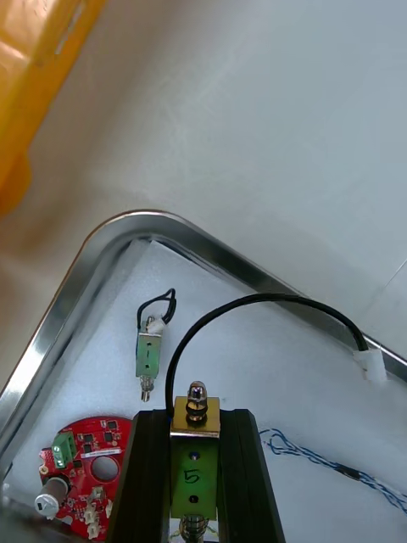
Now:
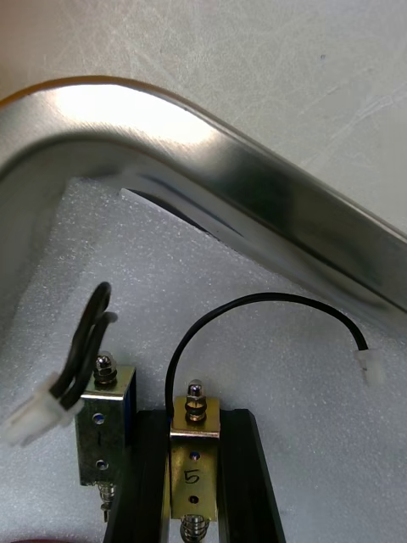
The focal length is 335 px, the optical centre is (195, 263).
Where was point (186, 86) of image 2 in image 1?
[181, 197]
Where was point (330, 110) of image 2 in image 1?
[244, 210]
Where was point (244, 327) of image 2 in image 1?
[206, 305]
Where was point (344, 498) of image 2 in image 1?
[253, 387]
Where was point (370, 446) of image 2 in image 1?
[264, 361]
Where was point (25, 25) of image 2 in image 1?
[107, 167]
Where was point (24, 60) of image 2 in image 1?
[105, 181]
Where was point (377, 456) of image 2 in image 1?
[268, 366]
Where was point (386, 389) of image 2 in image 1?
[270, 334]
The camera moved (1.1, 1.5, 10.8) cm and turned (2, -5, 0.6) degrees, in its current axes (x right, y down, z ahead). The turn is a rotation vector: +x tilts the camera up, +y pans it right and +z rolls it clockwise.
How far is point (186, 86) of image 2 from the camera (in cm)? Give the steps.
Same point in image 1: (181, 197)
Lens distortion: small
With the camera's turn undone = (181, 197) rotated by (-2, 5, -0.6) degrees = (210, 209)
Disparity in y = 209 - 86 = 123 px
Pixels from centre = 209 - 263 = -54 px
Depth = (focal length × move down - pixels from centre × move ahead) / disparity = (335 × 1.5 - (-54) × 10.8) / 123 = (502.5 - (-583.2)) / 123 = 1085.7 / 123 = 8.8 cm
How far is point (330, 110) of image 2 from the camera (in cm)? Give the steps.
Same point in image 1: (244, 210)
Lens distortion: small
With the camera's turn undone = (244, 210) rotated by (-2, 5, -0.6) degrees = (273, 220)
Disparity in y = 220 - 110 = 110 px
Pixels from centre = 220 - 263 = -43 px
Depth = (focal length × move down - pixels from centre × move ahead) / disparity = (335 × 1.5 - (-43) × 10.8) / 110 = (502.5 - (-464.4)) / 110 = 966.9 / 110 = 8.8 cm
